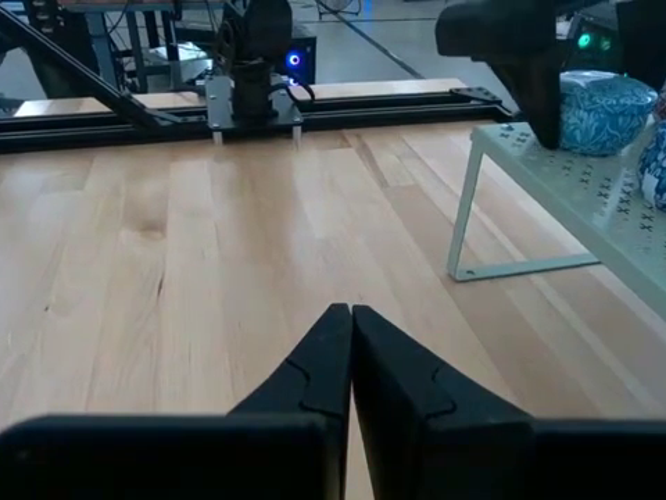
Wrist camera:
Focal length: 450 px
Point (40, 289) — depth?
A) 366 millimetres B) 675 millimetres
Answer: A) 366 millimetres
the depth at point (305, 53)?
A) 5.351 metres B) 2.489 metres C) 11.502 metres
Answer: B) 2.489 metres
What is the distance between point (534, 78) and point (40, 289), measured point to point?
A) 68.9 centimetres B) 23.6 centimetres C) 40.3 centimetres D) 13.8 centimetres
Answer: C) 40.3 centimetres
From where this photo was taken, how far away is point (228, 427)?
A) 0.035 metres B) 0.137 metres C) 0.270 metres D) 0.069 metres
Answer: A) 0.035 metres
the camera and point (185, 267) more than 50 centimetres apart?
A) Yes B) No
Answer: B) No
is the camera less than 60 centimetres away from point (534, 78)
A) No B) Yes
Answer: B) Yes
